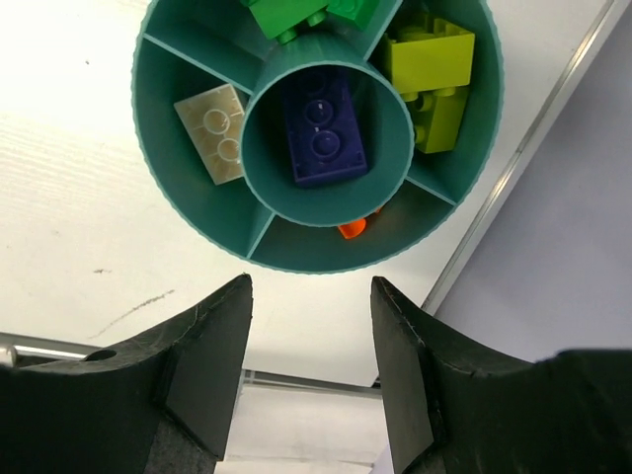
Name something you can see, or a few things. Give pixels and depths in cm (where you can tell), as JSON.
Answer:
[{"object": "central tube", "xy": [259, 98]}, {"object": "purple brick", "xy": [323, 131], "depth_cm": 17.3}, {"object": "round teal plastic bowl", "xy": [292, 247], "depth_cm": 21.0}]

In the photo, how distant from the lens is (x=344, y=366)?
38.9 centimetres

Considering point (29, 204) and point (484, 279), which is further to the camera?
point (484, 279)

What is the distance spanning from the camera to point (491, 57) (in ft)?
0.494

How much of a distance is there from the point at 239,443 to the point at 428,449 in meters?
0.438

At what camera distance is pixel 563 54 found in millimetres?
239

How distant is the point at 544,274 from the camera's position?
278 mm

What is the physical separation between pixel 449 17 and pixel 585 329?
7.87 inches

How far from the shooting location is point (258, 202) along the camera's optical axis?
22.7cm

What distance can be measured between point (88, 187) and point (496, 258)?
320mm

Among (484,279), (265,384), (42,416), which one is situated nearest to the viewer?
(42,416)

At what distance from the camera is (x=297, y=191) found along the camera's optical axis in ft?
0.564

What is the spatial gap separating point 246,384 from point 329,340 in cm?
9.6

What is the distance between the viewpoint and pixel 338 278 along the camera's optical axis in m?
0.325

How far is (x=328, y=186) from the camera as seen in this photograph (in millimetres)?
178

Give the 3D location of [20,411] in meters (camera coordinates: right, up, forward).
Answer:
(-0.033, -0.019, 0.042)

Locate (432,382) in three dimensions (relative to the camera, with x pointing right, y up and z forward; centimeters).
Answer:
(1.7, -2.4, 6.2)

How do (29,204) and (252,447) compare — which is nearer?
(29,204)
